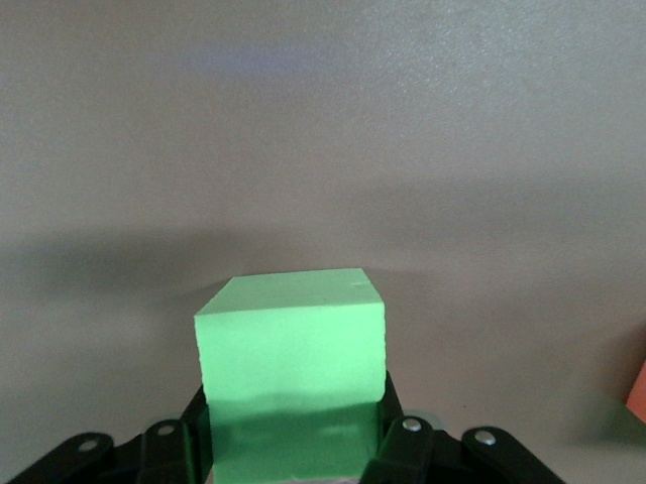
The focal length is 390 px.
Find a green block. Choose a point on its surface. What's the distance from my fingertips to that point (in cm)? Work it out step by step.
Where the fingertips would meet: pixel (299, 385), depth ≈ 16.4 cm
Green block: pixel (293, 343), depth ≈ 11.9 cm
Ahead = object depth − fingertip depth = 11.9 − 16.4 = -4.5 cm
Right of the fingertips ≈ 0.1 cm
Down from the fingertips ≈ -2.9 cm
Distance = √(ahead² + right² + down²) = √((-4.5)² + 0.1² + (-2.9)²) = 5.4 cm
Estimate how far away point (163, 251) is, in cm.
18.0
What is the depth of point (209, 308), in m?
0.126
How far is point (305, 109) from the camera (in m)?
0.167
